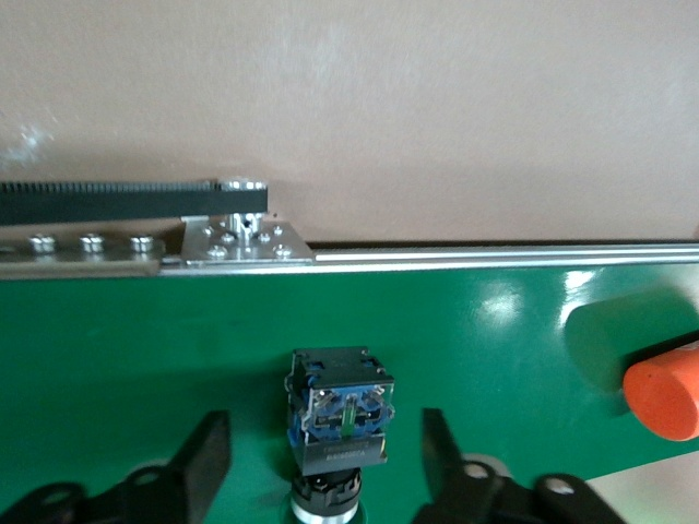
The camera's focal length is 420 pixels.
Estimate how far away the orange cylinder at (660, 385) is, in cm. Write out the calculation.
Physical size: about 4.5 cm
Opposite edges: (660, 355), (660, 436)
Apparent size = 436 - 355 = 81 px
Distance from the camera = focal length * physical size / apparent size = 420 * 4.5 / 81 = 23.3 cm
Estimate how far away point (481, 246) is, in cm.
27.0
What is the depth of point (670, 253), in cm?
24.3
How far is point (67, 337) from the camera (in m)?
0.139
